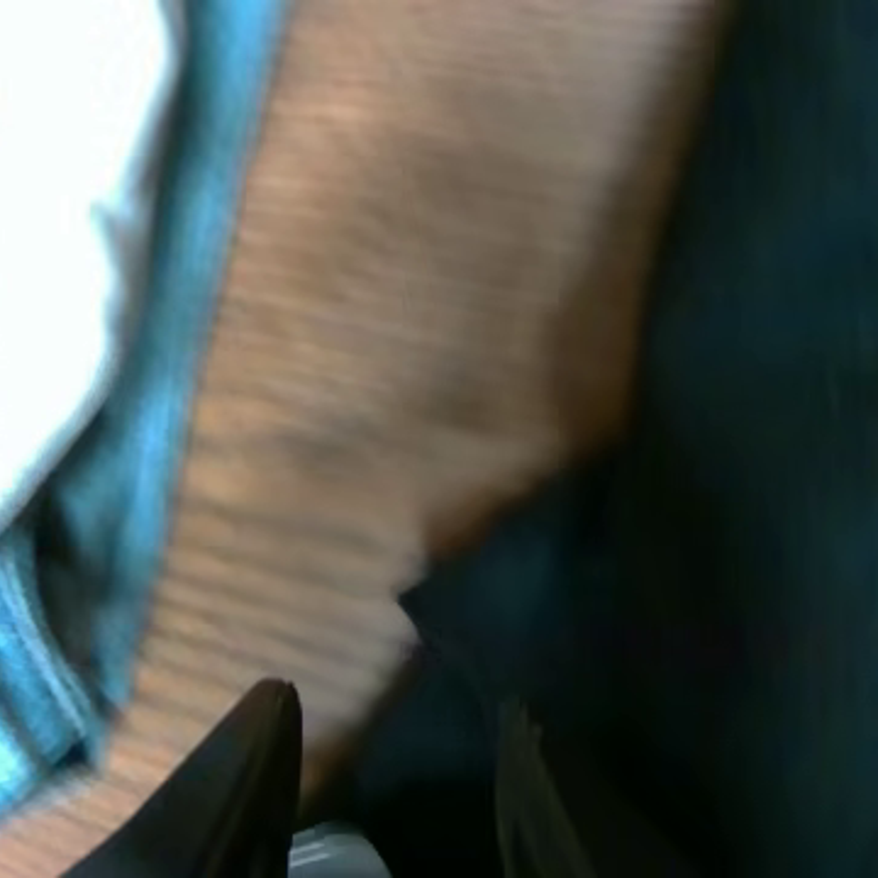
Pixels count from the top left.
- Give me the side offset to the black garment at (828, 610), measured from the fingertips.
- Right by 6.0 cm
- The black garment at (828, 610): still ahead of the fingertips after they advance 4 cm in the direction they face? (Y/N)
- N
